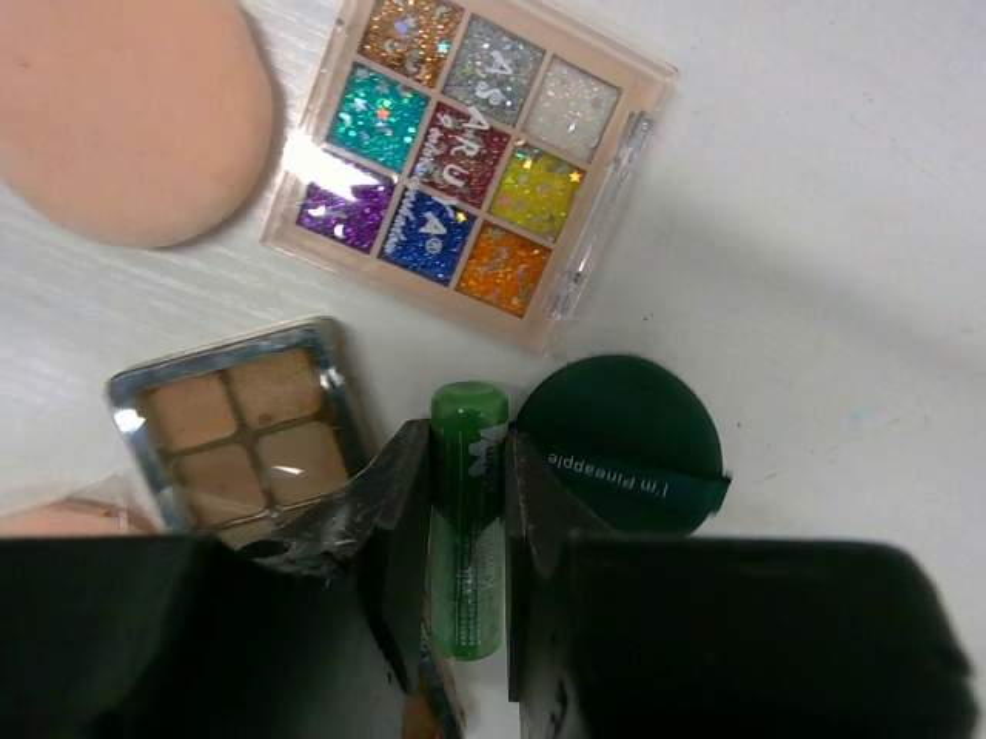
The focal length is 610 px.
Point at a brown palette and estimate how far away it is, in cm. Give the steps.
Location: (247, 431)
Endpoints: (139, 467), (356, 393)
Apparent size = √((356 − 139)² + (467 − 393)²) = 229 px
Actual size ≈ 5.5 cm
Distance = focal length × actual size / apparent size = 610 × 5.5 / 229 = 14.7 cm
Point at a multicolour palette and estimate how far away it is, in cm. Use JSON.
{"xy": [470, 160], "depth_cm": 13.5}
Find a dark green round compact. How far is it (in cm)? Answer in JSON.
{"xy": [624, 447], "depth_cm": 15.2}
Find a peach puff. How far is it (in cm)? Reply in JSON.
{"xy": [124, 116], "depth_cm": 12.5}
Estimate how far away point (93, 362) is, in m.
0.141
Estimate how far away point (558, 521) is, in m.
0.088
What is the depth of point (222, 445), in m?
0.144
